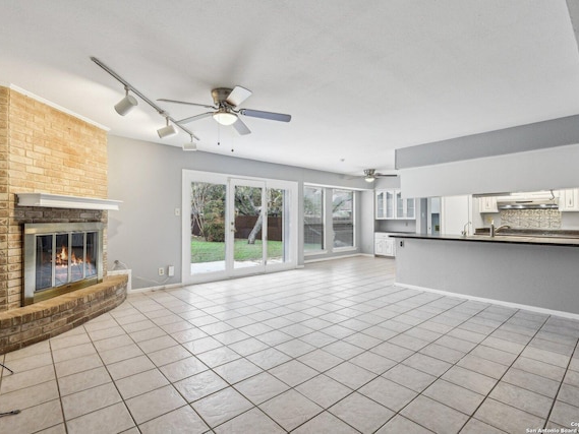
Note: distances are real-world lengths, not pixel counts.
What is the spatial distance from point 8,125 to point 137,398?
2.94m

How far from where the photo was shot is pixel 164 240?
5.24 m

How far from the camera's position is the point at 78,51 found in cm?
233

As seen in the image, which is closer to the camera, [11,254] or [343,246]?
[11,254]

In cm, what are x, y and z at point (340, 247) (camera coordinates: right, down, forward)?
(153, 92, 922)

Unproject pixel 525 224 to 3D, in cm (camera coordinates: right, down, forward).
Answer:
(462, 14, 600)

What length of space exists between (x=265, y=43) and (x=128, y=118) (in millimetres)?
2549

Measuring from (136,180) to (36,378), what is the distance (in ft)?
10.6

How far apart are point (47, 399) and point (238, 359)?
4.44 feet

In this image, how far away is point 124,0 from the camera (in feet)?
5.84

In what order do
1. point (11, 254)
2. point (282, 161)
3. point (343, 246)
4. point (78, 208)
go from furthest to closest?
point (343, 246)
point (282, 161)
point (78, 208)
point (11, 254)

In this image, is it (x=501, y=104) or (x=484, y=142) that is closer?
(x=501, y=104)

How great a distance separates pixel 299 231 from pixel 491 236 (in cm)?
387

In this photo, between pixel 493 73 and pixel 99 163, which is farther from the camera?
pixel 99 163

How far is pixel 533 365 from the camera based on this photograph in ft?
8.46

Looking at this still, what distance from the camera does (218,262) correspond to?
606 cm

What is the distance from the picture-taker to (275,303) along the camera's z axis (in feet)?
14.5

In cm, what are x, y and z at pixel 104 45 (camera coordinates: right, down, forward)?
(-136, -126, 224)

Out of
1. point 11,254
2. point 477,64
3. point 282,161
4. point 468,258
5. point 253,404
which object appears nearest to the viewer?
point 253,404

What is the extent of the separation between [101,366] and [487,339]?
3637 millimetres

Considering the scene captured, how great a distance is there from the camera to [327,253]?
8693mm

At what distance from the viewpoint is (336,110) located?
11.6 ft

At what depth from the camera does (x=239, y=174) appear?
20.4 feet
